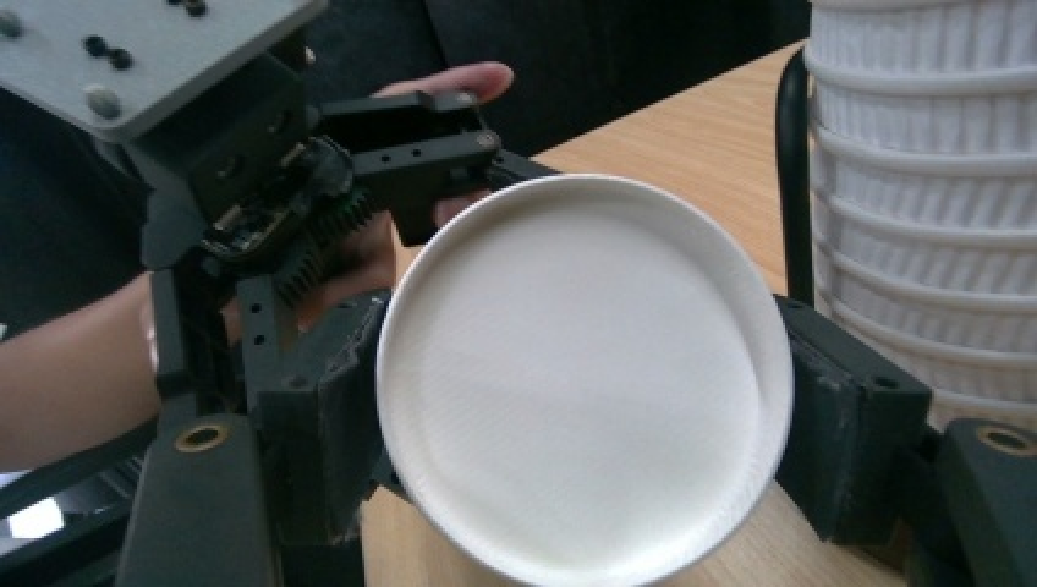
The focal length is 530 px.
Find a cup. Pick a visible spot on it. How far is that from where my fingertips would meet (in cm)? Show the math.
Where the fingertips would meet: pixel (559, 324), depth: about 11.2 cm
Cup: pixel (585, 377), depth: about 7.4 cm
Ahead = object depth - fingertip depth = 7.4 - 11.2 = -3.8 cm
Right of the fingertips: about 0.1 cm
Down from the fingertips: about 0.5 cm
Distance = sqrt(ahead^2 + right^2 + down^2) = sqrt((-3.8)^2 + 0.1^2 + 0.5^2) = 3.8 cm
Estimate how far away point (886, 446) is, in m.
0.066
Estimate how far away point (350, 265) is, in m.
0.188
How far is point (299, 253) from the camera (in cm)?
15.6
